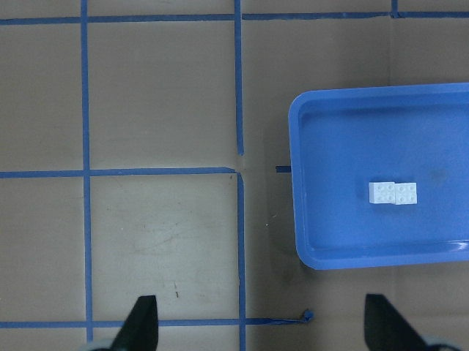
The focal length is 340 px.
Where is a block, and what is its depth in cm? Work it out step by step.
Location: (382, 191)
Endpoints: (369, 193), (394, 193)
Apparent size = 394 - 369 = 25 px
True size ≈ 3.7 cm
Depth = focal length × true size / apparent size = 340 × 3.7 / 25 = 50.3 cm
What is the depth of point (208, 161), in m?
0.534
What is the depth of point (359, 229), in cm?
53.3
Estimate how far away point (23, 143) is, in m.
0.532
